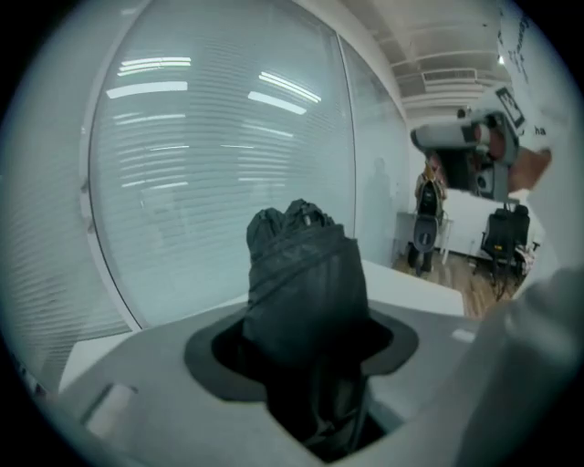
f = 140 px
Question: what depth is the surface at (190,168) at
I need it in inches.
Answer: Close to 13.6 in.

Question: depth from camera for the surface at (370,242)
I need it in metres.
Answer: Estimated at 1.255 m.

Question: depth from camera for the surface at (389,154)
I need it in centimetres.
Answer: Depth: 139.8 cm.

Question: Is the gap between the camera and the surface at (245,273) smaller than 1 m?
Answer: Yes.

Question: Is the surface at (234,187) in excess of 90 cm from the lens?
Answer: No.

